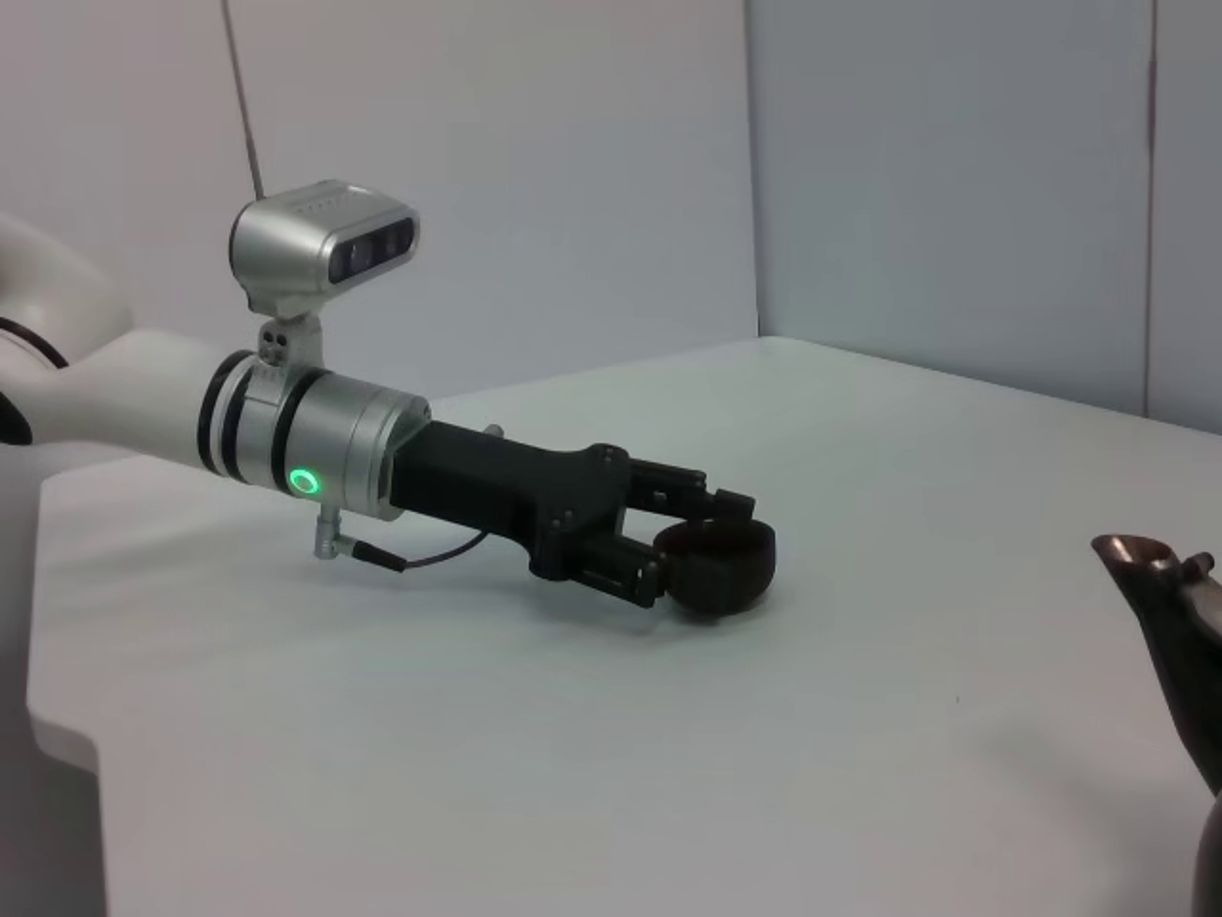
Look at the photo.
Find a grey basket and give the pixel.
I can't tell, because I don't see any grey basket.
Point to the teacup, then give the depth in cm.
(724, 570), 46.3 cm
